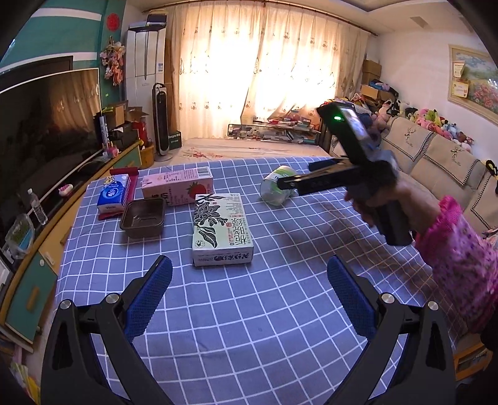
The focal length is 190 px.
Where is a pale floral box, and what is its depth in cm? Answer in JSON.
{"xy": [221, 227], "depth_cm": 23.6}
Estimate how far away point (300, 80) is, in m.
2.23
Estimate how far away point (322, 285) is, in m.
0.21
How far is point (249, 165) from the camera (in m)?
0.41
